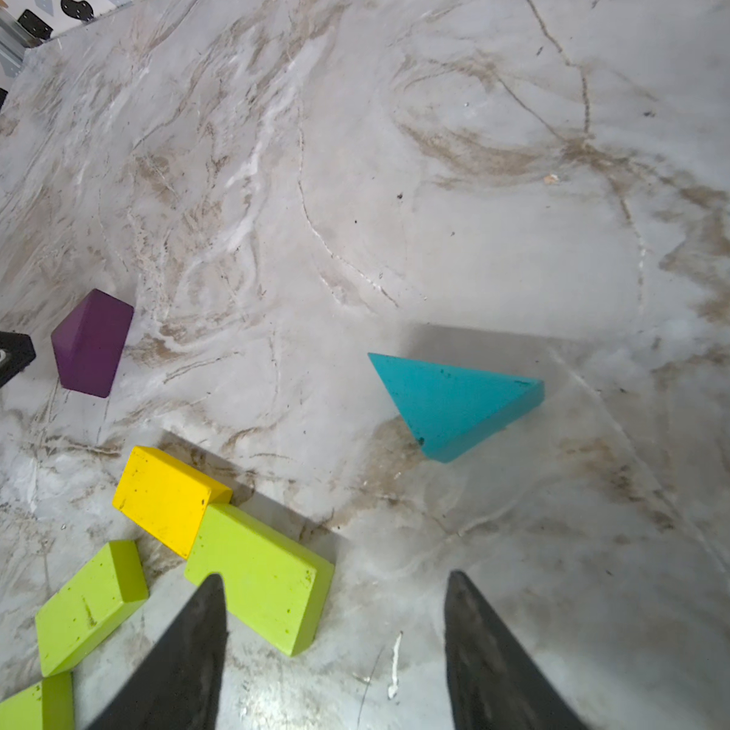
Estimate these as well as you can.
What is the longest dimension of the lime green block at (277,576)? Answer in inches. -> From one end to the other, the lime green block at (277,576) is roughly 2.4 inches.
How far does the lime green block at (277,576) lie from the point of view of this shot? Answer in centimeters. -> The camera is separated from the lime green block at (277,576) by 15.5 centimeters.
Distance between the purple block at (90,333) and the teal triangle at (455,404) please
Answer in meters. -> The distance separating the purple block at (90,333) and the teal triangle at (455,404) is roughly 0.216 meters.
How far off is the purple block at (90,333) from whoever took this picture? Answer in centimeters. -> The purple block at (90,333) is at a depth of 24.1 centimeters.
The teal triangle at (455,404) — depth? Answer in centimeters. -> The distance between the lens and the teal triangle at (455,404) is 12.9 centimeters.
